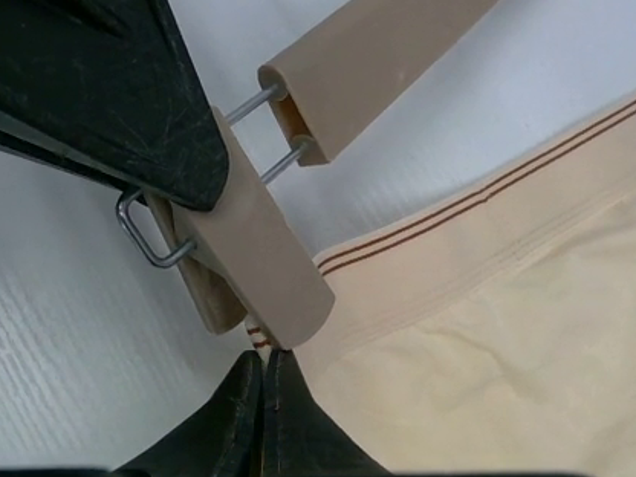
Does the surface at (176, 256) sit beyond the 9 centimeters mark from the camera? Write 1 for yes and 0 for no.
1
